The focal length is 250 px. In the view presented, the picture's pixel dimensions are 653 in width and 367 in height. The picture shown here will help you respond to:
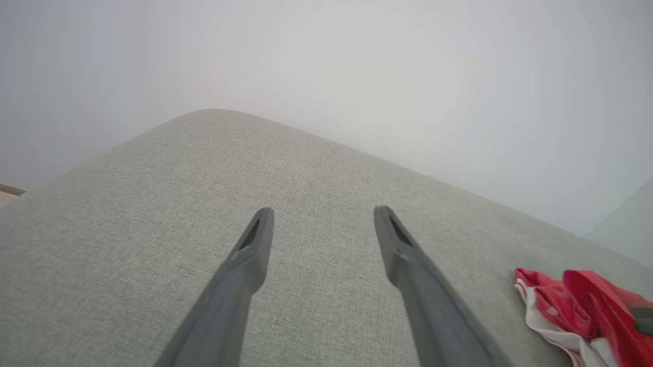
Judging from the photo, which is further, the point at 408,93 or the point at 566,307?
the point at 408,93

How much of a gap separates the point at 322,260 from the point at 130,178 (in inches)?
8.49

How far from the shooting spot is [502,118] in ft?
1.792

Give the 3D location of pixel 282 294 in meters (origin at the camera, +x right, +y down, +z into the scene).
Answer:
(-0.034, 0.094, 0.191)

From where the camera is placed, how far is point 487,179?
0.624 meters

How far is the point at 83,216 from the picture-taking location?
205 mm

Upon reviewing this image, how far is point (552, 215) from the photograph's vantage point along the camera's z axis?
25.59 inches

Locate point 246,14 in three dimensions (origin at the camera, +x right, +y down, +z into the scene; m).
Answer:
(-0.163, -0.320, 0.502)

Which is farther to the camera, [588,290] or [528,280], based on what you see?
[528,280]

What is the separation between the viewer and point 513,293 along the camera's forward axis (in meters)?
0.255

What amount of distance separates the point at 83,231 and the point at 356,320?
0.229 m

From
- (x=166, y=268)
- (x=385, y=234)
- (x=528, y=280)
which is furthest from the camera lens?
(x=528, y=280)

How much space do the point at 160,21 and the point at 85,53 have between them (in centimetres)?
21.1

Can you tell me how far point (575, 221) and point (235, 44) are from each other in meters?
0.969

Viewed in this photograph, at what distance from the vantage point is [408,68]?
0.520m

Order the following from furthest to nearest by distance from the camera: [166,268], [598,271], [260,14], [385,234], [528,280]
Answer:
[260,14], [598,271], [528,280], [166,268], [385,234]

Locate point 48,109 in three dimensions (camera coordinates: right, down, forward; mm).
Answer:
(-693, -154, 582)

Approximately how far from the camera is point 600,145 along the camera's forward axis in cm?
54.2

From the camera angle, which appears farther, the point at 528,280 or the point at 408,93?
the point at 408,93

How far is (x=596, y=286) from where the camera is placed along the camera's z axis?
0.627 ft

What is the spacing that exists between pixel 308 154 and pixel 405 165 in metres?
0.337

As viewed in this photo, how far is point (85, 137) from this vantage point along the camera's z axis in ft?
2.073

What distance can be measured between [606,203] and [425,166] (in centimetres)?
49.2
